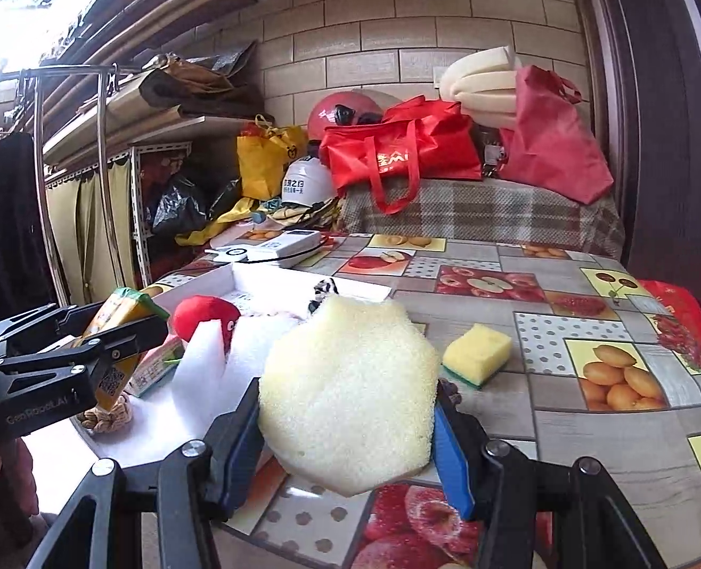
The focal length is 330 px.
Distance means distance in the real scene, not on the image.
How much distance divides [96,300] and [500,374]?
168.2 cm

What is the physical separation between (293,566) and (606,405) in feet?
0.87

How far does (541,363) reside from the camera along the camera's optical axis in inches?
10.77

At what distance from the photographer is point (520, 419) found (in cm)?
21.1

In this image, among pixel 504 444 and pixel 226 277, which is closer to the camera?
pixel 504 444

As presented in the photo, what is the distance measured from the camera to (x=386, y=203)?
801 mm

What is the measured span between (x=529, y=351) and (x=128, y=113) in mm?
1096

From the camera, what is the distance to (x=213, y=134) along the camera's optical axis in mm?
1075

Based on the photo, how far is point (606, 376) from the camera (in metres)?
0.24

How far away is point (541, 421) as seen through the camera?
0.674 feet

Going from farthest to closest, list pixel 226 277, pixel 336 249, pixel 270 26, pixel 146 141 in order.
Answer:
pixel 270 26
pixel 146 141
pixel 336 249
pixel 226 277

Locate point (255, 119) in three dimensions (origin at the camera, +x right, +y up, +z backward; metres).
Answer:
(-0.317, 0.563, -0.984)

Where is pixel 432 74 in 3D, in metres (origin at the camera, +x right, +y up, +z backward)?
(0.281, 0.719, -0.933)

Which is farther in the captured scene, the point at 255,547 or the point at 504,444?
the point at 255,547

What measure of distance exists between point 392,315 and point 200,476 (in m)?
0.08

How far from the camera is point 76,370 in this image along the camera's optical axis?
0.329 feet

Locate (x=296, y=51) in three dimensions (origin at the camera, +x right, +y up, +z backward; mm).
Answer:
(-204, 914, -1039)

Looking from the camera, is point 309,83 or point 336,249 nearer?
point 336,249

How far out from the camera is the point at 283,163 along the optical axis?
3.309 feet

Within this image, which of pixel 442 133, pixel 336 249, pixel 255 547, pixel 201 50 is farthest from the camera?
pixel 201 50

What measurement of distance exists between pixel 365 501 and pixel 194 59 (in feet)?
3.96

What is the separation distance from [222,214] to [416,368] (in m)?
1.07

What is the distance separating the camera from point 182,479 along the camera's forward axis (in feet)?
0.19
